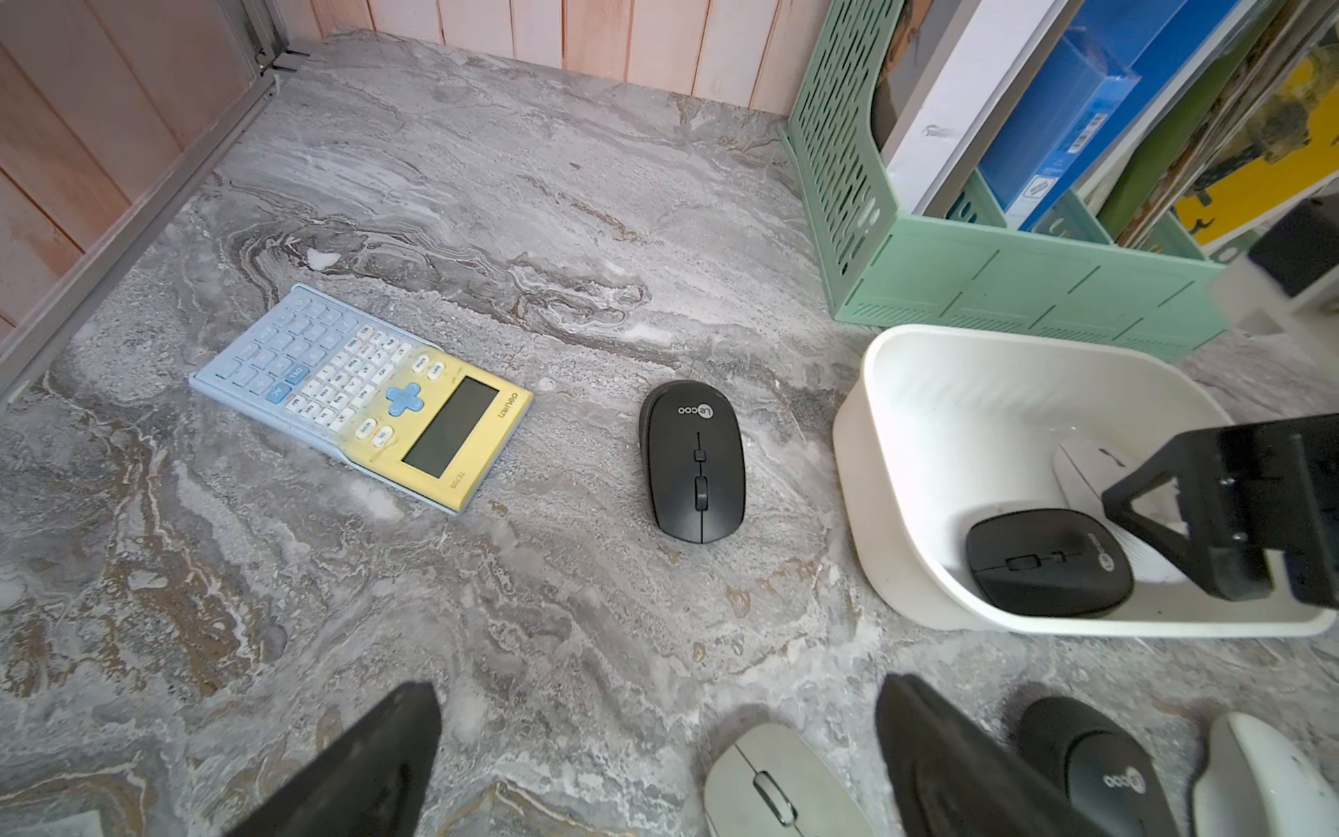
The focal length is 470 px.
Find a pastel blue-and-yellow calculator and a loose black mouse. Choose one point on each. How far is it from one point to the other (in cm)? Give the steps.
Pastel blue-and-yellow calculator: pixel (361, 395), depth ≈ 25.7 cm
Loose black mouse: pixel (691, 462), depth ≈ 25.7 cm
Difference in the image plane ≈ 18.3 cm
Depth difference = 25.7 - 25.7 = 0.0 cm
Total distance = sqrt(difference in the image plane^2 + depth difference^2) = sqrt(18.3^2 + 0.0^2) = 18.3 cm
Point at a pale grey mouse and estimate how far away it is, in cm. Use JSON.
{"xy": [782, 789], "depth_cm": 19.2}
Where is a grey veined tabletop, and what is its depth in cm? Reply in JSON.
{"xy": [508, 580], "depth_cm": 23.9}
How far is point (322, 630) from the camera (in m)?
0.216
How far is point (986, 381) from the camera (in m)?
0.311
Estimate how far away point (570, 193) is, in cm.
39.3
